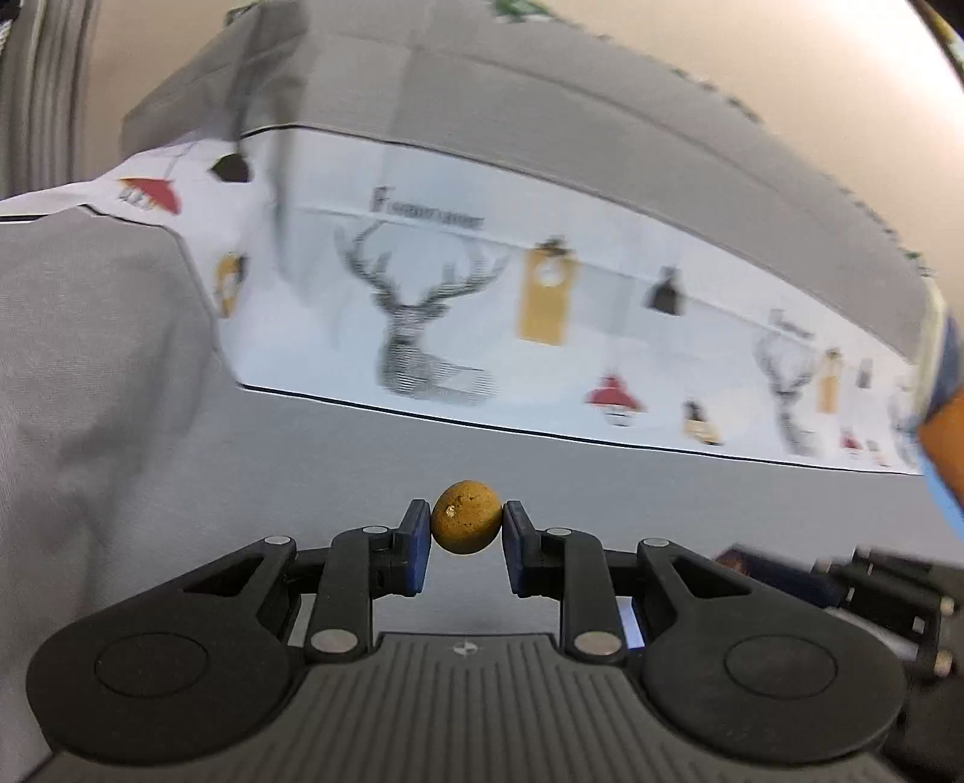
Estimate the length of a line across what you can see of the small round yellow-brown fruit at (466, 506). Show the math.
Physical size ~ 2.4 cm
Endpoints: (466, 480), (466, 554)
Apparent size = 554 - 480 = 74 px
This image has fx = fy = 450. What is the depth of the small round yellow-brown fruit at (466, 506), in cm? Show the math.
Distance = focal length * physical size / apparent size = 450 * 2.4 / 74 = 14.6 cm
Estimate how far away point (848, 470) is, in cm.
61.1
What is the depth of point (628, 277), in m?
0.532
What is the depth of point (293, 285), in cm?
46.3
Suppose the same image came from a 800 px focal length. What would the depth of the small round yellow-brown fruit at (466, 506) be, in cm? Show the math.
Distance = focal length * physical size / apparent size = 800 * 2.4 / 74 = 25.9 cm
